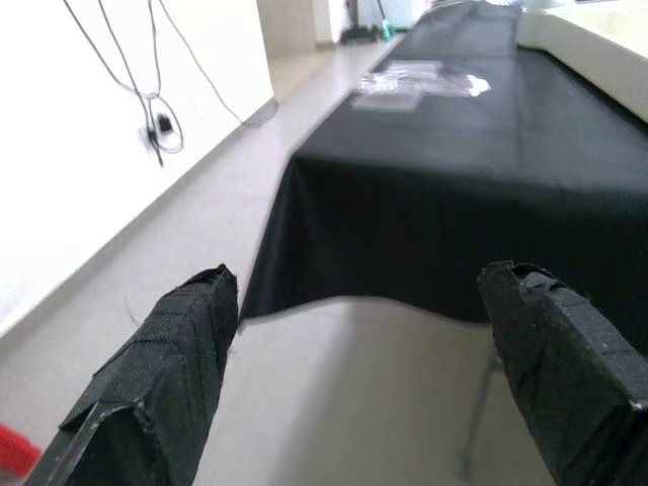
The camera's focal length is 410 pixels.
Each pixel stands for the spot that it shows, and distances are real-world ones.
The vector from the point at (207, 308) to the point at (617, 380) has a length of 0.072 m.
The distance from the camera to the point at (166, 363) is 0.066 m.
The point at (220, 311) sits 0.092 m from the camera.
